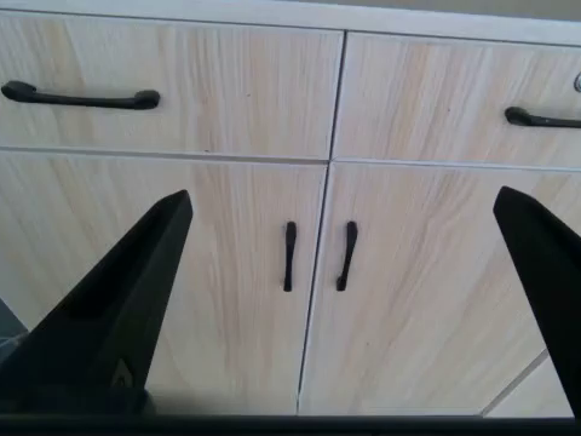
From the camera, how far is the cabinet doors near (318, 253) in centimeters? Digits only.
53.9
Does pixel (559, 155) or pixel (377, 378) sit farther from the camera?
pixel (377, 378)
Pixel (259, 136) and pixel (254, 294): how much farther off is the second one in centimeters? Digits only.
21.4
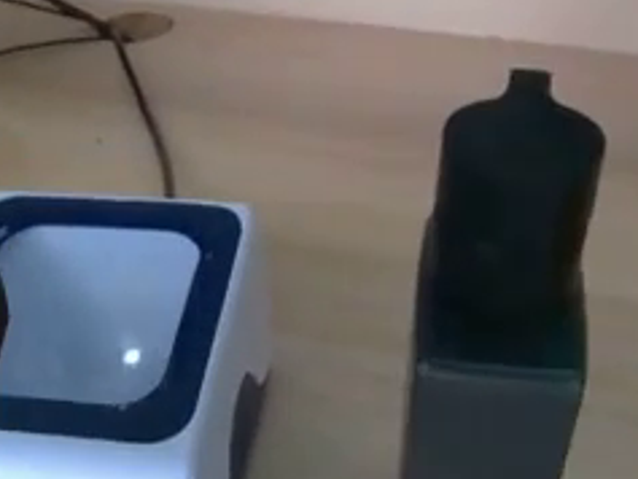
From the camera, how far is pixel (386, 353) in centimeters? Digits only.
32.9
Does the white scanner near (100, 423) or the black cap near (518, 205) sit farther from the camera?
white scanner
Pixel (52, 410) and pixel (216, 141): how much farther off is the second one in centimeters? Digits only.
23.3
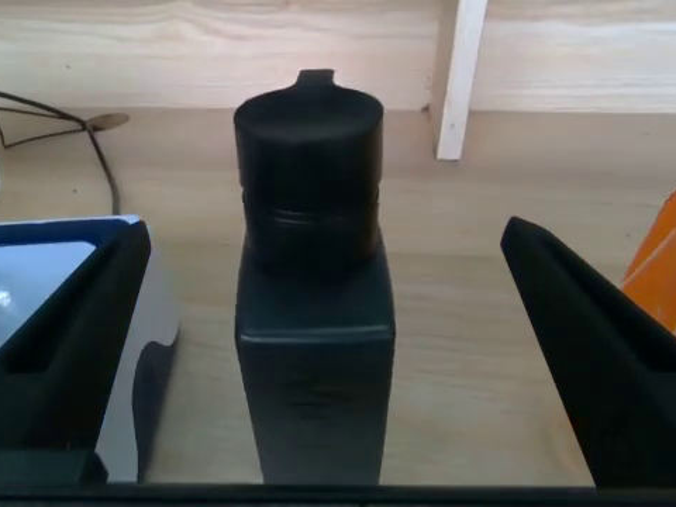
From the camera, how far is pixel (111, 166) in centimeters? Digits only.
38.3
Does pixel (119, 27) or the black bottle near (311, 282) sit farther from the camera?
pixel (119, 27)
